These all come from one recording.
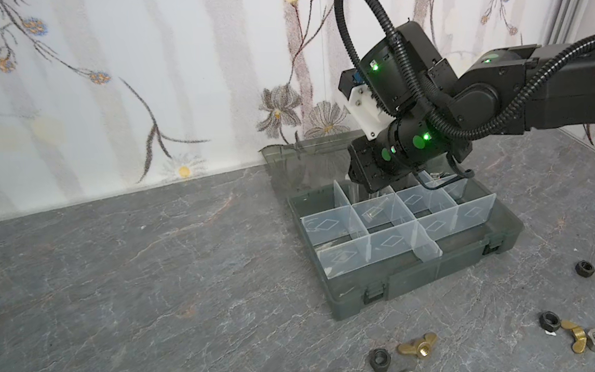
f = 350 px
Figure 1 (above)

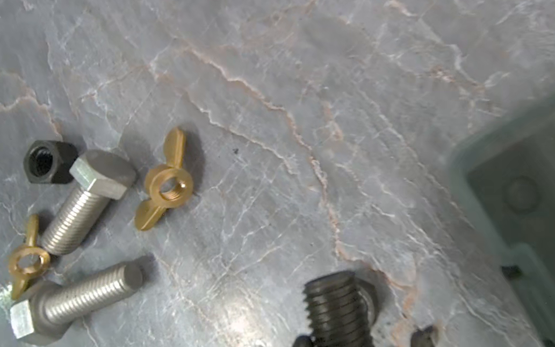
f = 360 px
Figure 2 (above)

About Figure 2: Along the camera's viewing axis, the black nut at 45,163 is 22 cm out.
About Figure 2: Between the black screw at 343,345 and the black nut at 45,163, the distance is 20 cm.
